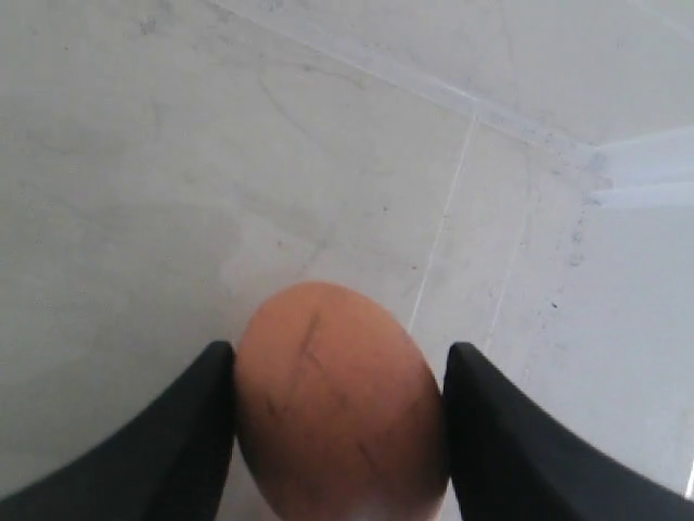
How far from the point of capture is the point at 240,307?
0.448 feet

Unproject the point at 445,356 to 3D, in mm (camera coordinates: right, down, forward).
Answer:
(28, 33, 152)

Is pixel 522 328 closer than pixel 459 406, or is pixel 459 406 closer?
pixel 459 406

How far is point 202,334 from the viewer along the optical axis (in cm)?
13.3

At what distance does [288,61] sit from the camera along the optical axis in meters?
0.143

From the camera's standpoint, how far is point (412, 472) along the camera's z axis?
9.9 cm

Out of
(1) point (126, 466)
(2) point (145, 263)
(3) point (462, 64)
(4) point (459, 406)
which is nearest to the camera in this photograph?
(1) point (126, 466)

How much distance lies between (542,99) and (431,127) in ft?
0.128

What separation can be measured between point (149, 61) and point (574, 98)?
12.6 cm

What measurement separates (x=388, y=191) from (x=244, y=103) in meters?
0.046

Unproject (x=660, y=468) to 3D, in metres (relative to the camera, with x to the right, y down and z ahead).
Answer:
(0.100, 0.073, 0.172)

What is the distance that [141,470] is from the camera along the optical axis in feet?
0.233

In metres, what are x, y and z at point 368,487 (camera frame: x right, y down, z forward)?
(0.004, 0.044, 0.096)

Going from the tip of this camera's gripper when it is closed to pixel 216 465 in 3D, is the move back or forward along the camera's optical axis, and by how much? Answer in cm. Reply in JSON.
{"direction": "back", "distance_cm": 2.2}

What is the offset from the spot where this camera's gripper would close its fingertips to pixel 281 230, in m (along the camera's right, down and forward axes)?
(-0.016, -0.034, 0.021)

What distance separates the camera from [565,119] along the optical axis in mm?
168

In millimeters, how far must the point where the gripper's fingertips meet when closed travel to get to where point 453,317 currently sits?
47

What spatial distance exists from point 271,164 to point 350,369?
6.2 centimetres

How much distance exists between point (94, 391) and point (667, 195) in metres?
0.180

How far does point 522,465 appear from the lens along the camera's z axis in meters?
0.075

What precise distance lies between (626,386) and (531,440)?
11.0cm

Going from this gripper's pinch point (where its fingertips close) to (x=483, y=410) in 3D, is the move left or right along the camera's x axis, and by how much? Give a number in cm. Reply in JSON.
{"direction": "right", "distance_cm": 2.4}

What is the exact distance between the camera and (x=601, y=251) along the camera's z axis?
0.170 metres

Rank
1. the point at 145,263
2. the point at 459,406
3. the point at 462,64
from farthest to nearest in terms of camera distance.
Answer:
the point at 462,64, the point at 145,263, the point at 459,406

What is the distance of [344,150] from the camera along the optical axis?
147 mm

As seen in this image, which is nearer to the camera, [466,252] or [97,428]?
[97,428]
